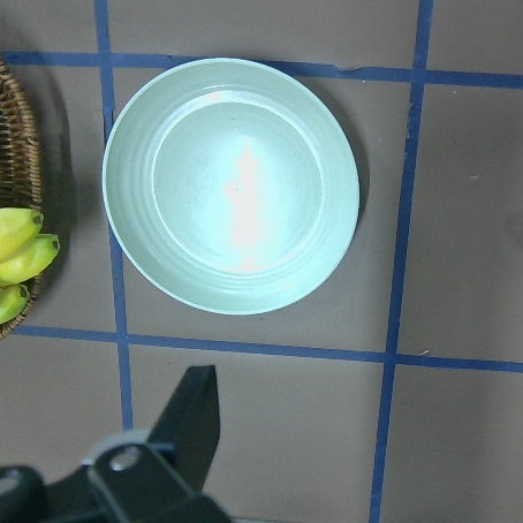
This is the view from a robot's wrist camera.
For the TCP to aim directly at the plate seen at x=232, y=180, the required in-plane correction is 4.0 inches to the left and 1.3 inches up.
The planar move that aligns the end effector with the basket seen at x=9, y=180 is 11.1 inches to the left and 1.3 inches up.
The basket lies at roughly 17.0 inches from the camera.
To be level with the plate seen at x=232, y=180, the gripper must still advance 10.9 inches.
